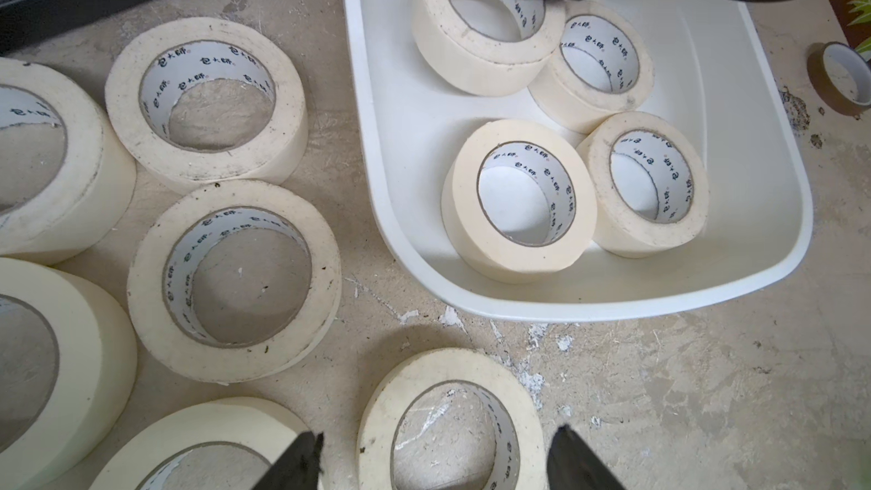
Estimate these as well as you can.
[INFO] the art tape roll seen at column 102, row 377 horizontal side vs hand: Left.
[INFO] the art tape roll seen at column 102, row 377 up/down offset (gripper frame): Down: 5.8cm.
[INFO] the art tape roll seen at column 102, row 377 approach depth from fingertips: 8.1cm.
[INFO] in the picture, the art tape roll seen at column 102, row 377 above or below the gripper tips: Above.
